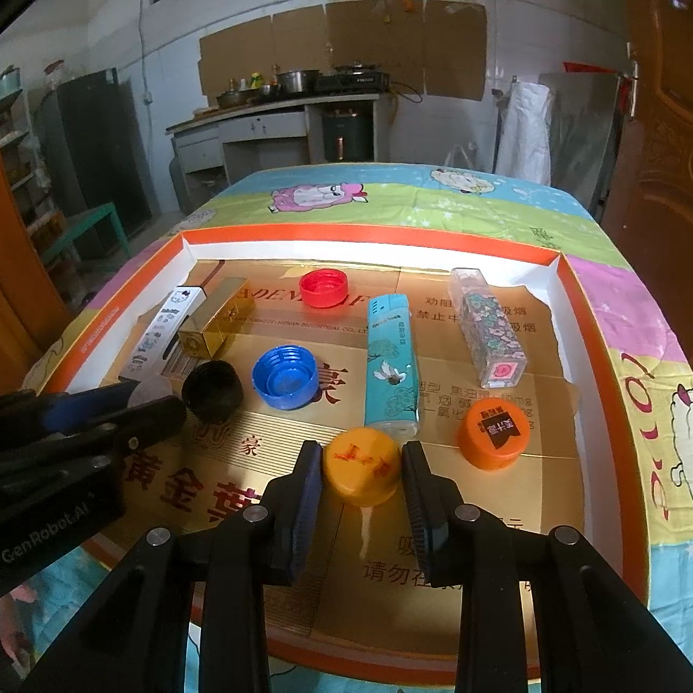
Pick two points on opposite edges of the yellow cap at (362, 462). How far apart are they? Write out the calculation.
True size ≈ 3.1 cm
Edges: (362, 426), (362, 508)
Size in pixels = 508 - 426 = 82 px
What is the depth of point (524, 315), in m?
0.185
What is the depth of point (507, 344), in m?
0.143
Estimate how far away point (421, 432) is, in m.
0.138
